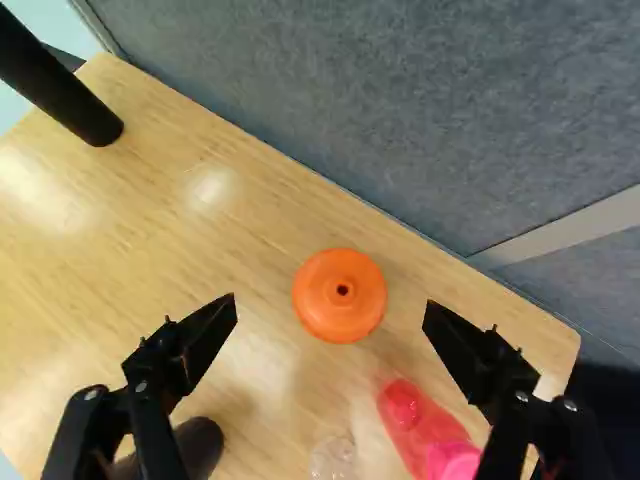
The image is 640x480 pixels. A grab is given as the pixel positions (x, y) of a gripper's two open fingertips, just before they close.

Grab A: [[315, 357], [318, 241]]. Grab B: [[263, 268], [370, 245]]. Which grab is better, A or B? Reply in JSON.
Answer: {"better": "A", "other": "slips"}

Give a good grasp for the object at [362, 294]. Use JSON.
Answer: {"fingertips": [[291, 261], [387, 329]]}

